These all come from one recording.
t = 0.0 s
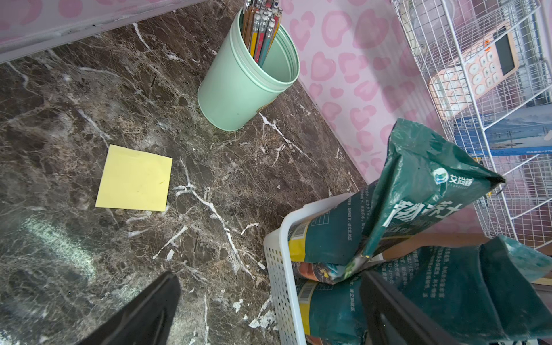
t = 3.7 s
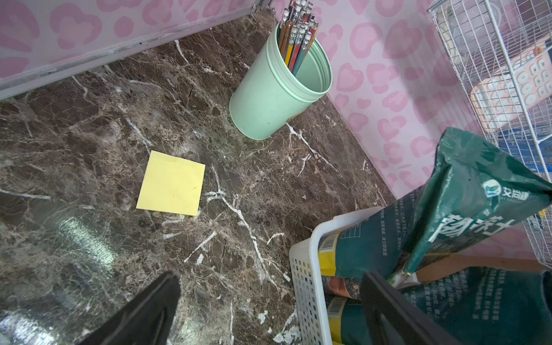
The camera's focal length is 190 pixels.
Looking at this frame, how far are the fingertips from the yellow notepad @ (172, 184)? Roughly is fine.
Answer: It measures 0.23 m.
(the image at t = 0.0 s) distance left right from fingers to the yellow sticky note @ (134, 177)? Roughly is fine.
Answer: About 0.19 m to the left, I think.
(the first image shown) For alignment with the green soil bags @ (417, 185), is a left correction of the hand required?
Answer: No
